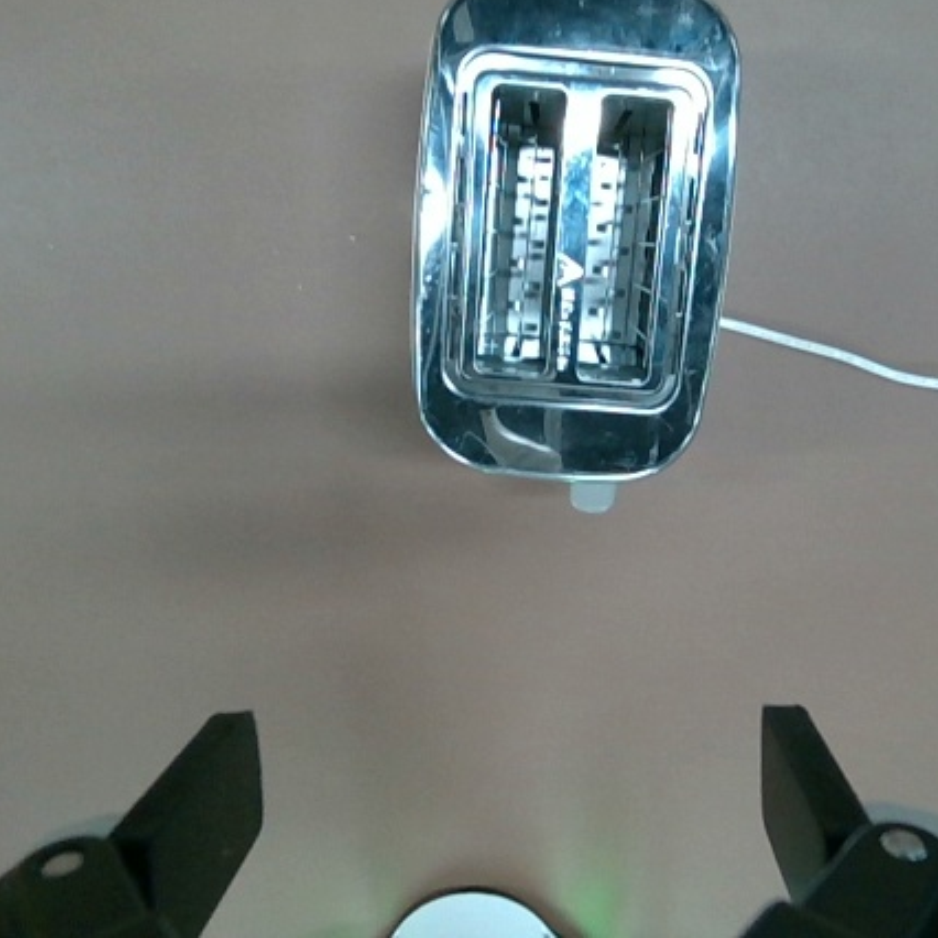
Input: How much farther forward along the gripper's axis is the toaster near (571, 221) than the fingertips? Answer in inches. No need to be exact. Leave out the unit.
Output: 10
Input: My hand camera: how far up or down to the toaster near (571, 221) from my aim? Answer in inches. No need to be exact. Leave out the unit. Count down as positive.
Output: -5
